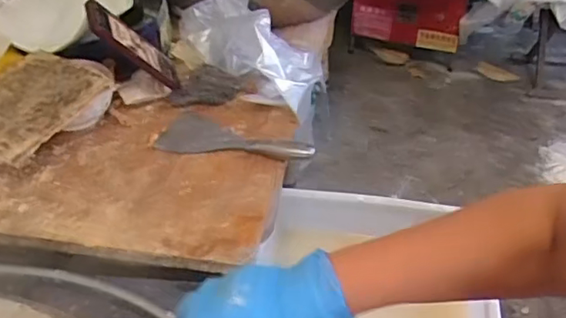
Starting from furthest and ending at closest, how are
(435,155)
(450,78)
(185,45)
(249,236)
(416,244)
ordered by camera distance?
1. (450,78)
2. (435,155)
3. (185,45)
4. (249,236)
5. (416,244)

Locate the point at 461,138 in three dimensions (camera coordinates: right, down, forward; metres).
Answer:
(0.578, -0.065, 1.790)

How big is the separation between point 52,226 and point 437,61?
165.4 cm

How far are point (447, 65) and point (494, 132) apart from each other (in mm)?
383

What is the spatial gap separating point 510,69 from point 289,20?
115.0 centimetres

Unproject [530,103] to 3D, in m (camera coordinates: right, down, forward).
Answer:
(0.867, -0.195, 1.901)

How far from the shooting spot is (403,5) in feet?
6.367

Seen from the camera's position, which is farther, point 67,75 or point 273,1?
point 273,1

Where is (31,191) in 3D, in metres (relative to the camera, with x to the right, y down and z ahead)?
(-0.305, 0.040, 0.771)

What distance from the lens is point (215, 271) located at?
2.260 feet

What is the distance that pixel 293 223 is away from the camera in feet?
3.079

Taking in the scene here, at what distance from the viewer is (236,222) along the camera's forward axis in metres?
0.719

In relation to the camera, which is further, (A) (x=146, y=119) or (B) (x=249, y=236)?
(A) (x=146, y=119)

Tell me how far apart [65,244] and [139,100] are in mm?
282

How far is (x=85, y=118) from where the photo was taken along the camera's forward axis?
0.851m

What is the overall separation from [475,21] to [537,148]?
1.589 ft

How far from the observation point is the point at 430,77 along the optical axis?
2.041 meters

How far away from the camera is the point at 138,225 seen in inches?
28.38

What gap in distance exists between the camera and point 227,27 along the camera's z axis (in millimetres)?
964

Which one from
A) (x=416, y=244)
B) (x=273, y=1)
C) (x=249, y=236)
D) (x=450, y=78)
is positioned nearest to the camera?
(x=416, y=244)

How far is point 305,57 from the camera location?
98.5 cm

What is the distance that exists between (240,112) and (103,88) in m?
0.195

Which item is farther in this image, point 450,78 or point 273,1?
point 450,78
